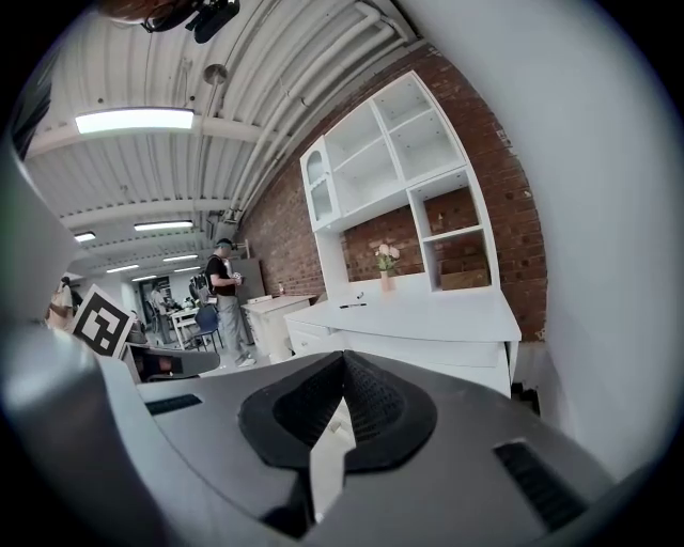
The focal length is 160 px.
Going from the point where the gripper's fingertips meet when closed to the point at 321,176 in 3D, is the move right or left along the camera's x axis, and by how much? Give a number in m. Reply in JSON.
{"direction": "left", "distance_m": 0.148}

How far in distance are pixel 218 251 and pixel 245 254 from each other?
5.373 ft

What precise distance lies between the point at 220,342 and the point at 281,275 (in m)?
1.824

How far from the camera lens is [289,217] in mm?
1930

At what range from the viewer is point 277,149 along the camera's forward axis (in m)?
1.633

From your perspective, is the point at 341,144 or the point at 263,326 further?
the point at 263,326

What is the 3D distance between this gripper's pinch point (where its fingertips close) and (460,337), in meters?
0.347

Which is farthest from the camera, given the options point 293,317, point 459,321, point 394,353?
point 293,317

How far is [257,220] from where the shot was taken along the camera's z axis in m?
2.707

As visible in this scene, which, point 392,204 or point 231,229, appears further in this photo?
point 231,229

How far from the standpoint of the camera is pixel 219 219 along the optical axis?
115.82 inches

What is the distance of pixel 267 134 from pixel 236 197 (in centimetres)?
133.5

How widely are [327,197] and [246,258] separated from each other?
117.41 inches

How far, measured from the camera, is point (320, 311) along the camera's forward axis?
33.90 inches

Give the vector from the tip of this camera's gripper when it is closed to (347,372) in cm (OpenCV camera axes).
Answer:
(0.9, 1.2, -1.2)

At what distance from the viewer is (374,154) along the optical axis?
816 mm

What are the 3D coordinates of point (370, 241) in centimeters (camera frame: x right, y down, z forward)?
(19.9, -22.0, 120.2)

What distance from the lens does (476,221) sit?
0.710 metres

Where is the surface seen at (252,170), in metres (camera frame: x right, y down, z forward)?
(-1.345, -1.484, 1.966)

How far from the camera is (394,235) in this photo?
3.480 ft

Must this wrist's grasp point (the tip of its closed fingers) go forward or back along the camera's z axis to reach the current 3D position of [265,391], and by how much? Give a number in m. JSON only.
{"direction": "back", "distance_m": 0.051}

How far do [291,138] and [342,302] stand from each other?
72.63 inches

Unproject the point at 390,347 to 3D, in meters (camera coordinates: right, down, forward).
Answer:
(0.151, 0.250, 0.485)

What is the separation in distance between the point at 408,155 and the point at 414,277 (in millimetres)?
738

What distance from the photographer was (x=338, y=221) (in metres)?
1.016

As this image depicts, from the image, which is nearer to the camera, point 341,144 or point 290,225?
point 341,144

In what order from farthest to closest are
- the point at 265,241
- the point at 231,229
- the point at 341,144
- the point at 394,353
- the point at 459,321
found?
the point at 231,229
the point at 265,241
the point at 341,144
the point at 394,353
the point at 459,321
